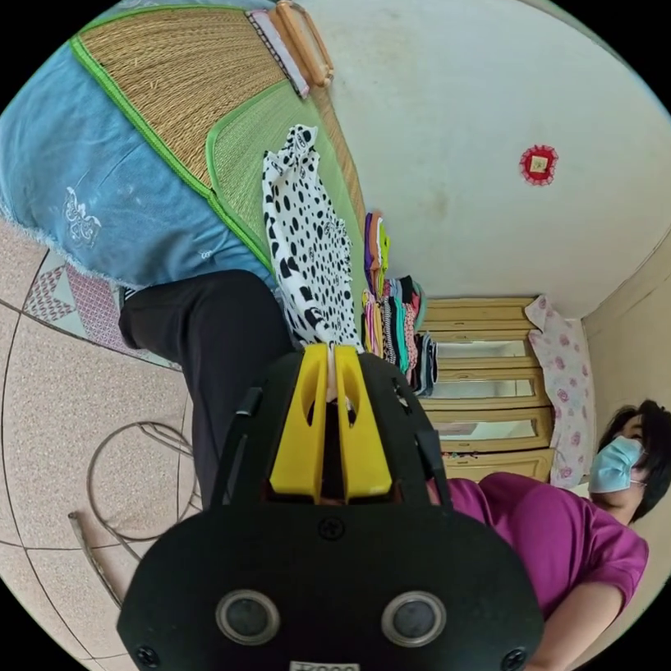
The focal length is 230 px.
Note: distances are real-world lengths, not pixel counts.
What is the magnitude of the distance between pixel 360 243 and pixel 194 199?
1492mm

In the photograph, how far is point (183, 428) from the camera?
100.6 cm

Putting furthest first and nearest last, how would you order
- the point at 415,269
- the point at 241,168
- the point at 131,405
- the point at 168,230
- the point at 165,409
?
the point at 415,269 → the point at 165,409 → the point at 131,405 → the point at 241,168 → the point at 168,230

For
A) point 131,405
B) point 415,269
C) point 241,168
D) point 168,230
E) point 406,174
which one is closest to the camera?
point 168,230

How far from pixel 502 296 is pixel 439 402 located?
69.00 inches

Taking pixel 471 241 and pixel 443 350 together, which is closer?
pixel 471 241

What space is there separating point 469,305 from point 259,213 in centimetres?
310.8

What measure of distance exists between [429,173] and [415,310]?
1.364 metres

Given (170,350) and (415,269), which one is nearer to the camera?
(170,350)

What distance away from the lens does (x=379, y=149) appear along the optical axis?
1.356 m

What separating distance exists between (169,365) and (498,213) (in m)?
2.691

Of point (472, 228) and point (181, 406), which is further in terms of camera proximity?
point (472, 228)

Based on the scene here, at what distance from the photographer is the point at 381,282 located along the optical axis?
1.903 meters

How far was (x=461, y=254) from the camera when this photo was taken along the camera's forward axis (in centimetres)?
222.7

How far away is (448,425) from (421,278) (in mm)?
1835

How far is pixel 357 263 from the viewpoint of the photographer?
1520 mm

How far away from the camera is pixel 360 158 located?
1.446m

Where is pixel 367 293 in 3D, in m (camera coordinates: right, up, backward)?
(0.229, 0.302, -1.634)

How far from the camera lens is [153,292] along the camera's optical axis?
488 mm

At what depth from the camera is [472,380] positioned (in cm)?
256.3

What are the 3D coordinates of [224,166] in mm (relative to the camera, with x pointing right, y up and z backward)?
(-210, 331, -349)

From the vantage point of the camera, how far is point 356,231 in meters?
1.530

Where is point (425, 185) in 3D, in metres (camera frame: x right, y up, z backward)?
(0.725, 1.219, -1.571)
